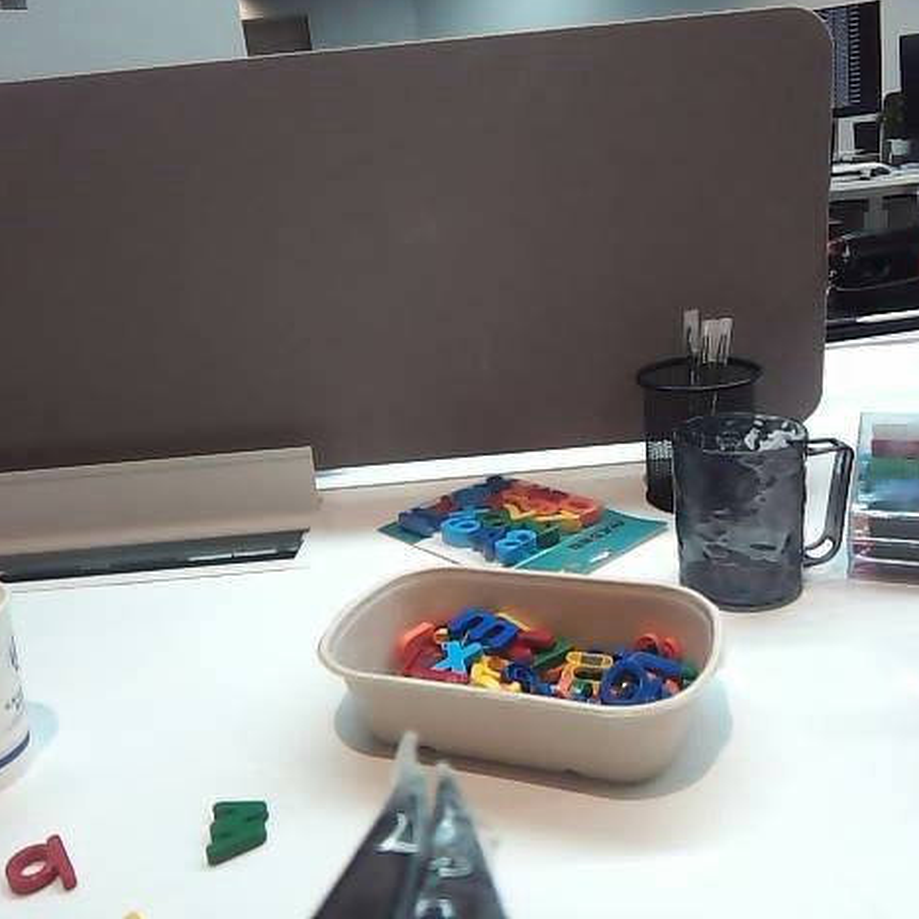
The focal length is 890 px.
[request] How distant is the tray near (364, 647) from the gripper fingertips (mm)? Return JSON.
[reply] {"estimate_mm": 368}
